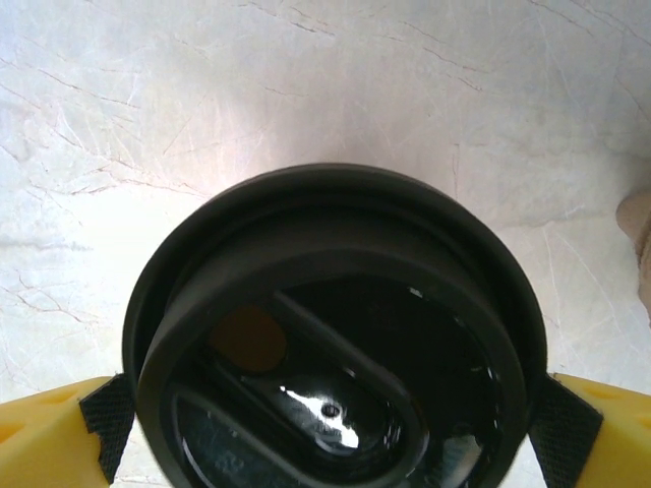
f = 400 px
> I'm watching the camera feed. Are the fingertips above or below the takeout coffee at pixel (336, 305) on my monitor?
below
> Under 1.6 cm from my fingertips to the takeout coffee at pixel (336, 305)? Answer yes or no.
no
